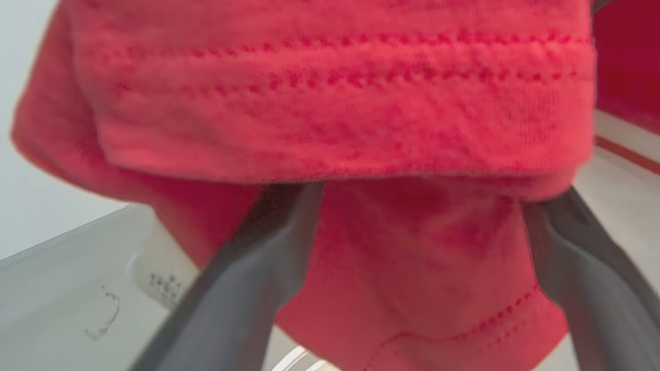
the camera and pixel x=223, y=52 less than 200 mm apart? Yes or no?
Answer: Yes.
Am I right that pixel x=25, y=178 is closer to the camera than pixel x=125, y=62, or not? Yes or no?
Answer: No.
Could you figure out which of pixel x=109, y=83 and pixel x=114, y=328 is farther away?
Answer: Looks like pixel x=114, y=328.
